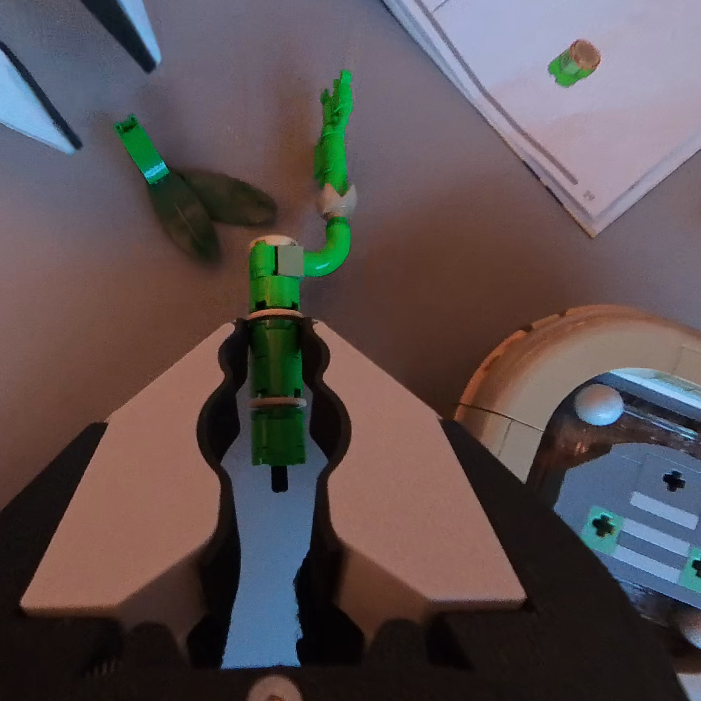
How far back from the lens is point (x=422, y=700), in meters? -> roughly 0.051 m
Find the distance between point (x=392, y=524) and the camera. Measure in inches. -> roughly 3.0 in
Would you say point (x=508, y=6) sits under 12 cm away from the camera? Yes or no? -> no
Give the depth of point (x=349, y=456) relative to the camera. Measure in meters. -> roughly 0.087 m
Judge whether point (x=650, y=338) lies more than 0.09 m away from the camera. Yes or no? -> yes
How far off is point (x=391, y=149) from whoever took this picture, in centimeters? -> roughly 18.4 cm
